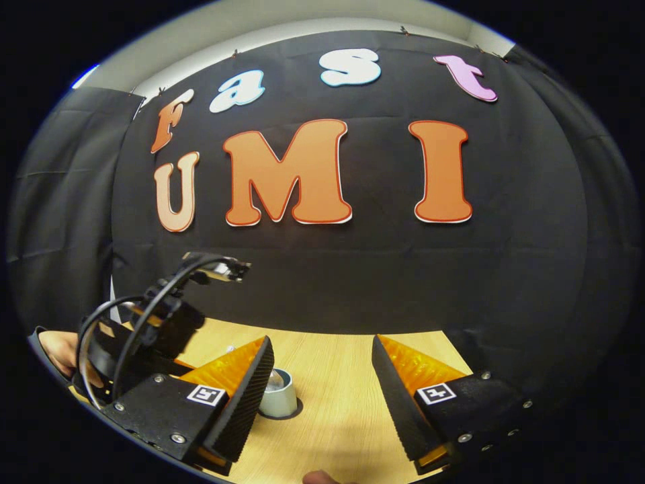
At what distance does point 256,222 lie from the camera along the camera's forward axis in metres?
0.601

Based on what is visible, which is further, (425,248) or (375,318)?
(375,318)

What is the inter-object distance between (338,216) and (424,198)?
223mm

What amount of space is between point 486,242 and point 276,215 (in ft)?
1.918

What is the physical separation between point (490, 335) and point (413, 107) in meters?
0.835

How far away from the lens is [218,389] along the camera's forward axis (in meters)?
0.065

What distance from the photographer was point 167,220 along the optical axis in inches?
27.25

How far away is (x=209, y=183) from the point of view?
621mm

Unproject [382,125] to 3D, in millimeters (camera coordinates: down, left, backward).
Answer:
(-347, -158, -473)

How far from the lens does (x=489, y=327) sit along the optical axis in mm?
488

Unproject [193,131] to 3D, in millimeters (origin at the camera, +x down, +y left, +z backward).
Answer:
(-494, 500, -621)

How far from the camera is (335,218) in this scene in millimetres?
535

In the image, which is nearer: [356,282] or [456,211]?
[456,211]

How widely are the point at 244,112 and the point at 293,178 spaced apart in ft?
1.177

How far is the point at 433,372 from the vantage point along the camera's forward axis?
83mm

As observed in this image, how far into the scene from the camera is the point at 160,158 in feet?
2.215

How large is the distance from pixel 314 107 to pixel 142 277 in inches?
42.54

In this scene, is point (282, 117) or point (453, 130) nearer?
point (453, 130)

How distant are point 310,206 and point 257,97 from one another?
0.495 meters

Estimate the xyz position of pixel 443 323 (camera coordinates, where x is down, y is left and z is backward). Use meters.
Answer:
(0.272, -0.363, -0.530)

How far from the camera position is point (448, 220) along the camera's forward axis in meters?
0.474

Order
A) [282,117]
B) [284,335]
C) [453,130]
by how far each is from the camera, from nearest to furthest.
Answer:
[453,130] < [282,117] < [284,335]

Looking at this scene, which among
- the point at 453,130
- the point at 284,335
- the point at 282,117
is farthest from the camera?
the point at 284,335
